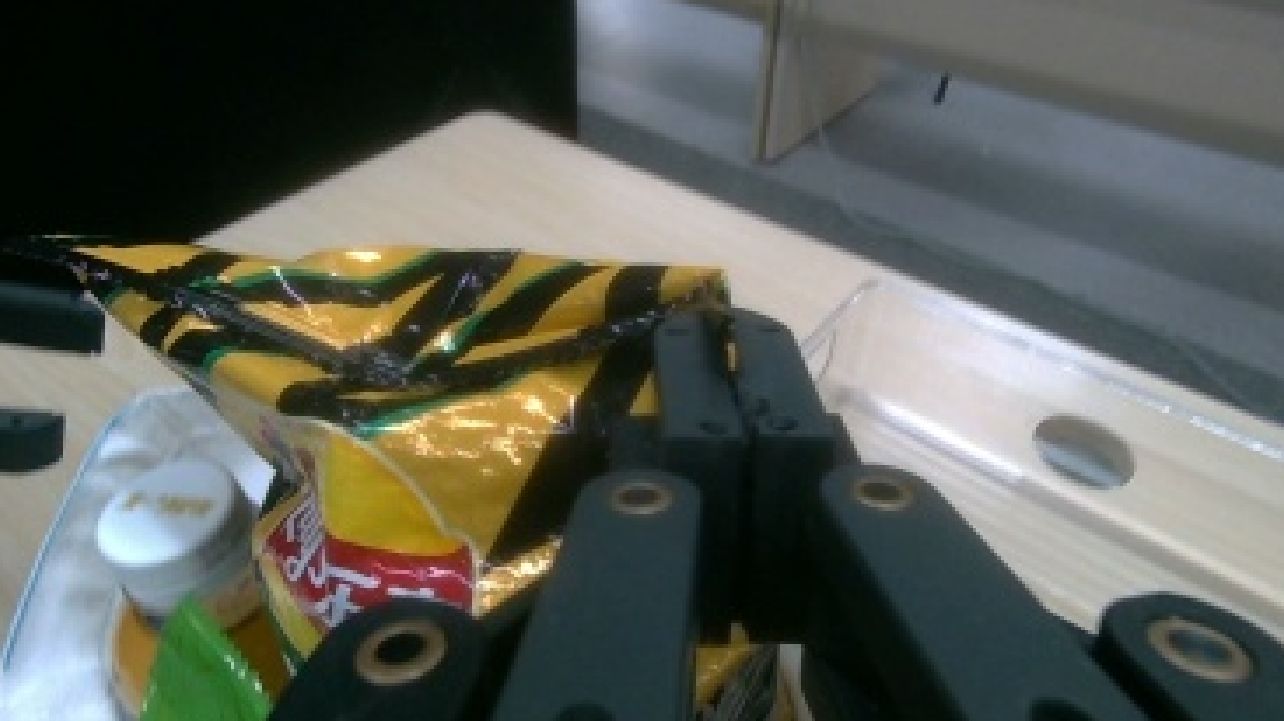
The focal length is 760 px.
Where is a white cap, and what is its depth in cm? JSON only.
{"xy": [176, 523], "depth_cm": 16.5}
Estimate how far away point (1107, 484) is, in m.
0.383
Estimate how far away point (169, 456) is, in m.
0.262
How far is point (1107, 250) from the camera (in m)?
1.625
